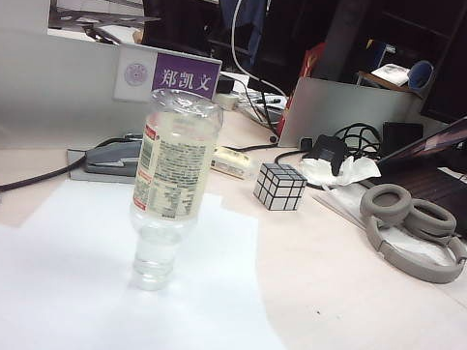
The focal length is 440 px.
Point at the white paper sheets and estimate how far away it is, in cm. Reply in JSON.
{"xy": [89, 303], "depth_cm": 41.5}
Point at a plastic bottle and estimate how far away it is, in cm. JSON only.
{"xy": [168, 189], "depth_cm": 38.9}
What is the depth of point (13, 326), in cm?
36.6
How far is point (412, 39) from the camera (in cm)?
130.5
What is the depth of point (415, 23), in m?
1.28
